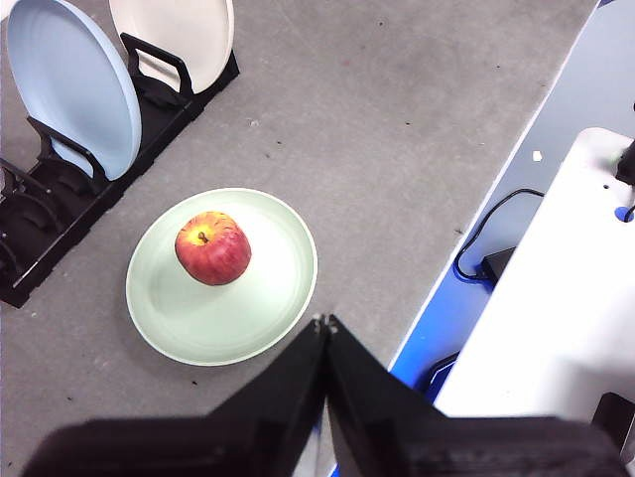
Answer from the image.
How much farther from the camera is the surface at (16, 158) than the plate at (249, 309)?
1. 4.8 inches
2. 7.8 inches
1
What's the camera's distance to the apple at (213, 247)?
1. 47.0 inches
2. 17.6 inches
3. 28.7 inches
2
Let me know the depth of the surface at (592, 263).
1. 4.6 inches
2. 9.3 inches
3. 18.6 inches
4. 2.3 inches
3
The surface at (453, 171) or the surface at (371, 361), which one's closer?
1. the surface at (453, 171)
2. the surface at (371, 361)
2
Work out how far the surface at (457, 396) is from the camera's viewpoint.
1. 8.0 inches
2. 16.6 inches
2
